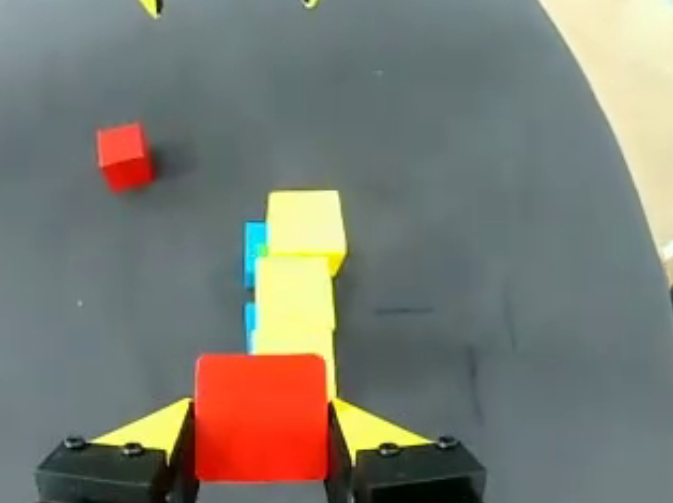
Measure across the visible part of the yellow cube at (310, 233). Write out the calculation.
Real size ≈ 3.1 cm
Edges: (268, 233), (344, 233)
Apparent size = 344 − 268 = 76 px
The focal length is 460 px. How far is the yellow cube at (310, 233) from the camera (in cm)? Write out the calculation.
Distance from the camera = focal length × real size / apparent size = 460 × 3.1 / 76 = 18.8 cm
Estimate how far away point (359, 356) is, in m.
0.252
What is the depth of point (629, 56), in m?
1.680
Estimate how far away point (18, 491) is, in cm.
20.4
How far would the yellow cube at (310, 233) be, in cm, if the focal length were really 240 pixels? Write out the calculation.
Distance from the camera = focal length × real size / apparent size = 240 × 3.1 / 76 = 9.8 cm
